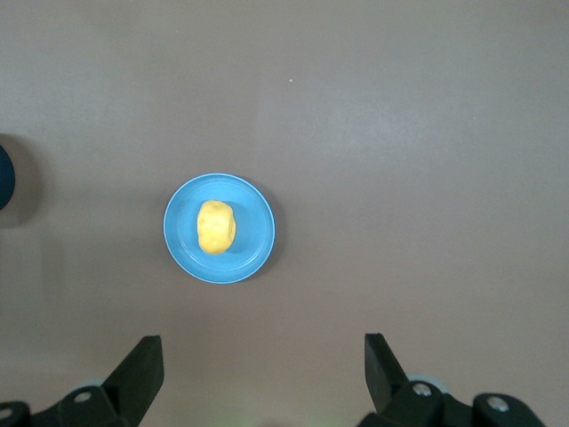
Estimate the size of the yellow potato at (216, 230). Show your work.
True size ≈ 8.9 cm
Edge pixels: (216, 201), (216, 253)
Apparent size = 253 − 201 = 52 px
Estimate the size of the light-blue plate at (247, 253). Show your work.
True size ≈ 20.1 cm
Edge pixels: (164, 228), (275, 228)
Apparent size = 275 − 164 = 111 px
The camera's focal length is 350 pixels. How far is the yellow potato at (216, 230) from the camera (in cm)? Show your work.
Distance from the camera = focal length × true size ÷ apparent size = 350 × 8.9 ÷ 52 = 59.9 cm
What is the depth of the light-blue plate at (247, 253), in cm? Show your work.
Distance from the camera = focal length × true size ÷ apparent size = 350 × 20.1 ÷ 111 = 63.4 cm
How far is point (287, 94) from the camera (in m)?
0.580
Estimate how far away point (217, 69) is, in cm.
58.0
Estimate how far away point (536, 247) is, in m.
0.597
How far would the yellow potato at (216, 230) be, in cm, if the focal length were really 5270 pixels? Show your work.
Distance from the camera = focal length × true size ÷ apparent size = 5270 × 8.9 ÷ 52 = 902.0 cm
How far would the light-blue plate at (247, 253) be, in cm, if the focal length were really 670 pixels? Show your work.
Distance from the camera = focal length × true size ÷ apparent size = 670 × 20.1 ÷ 111 = 121.3 cm
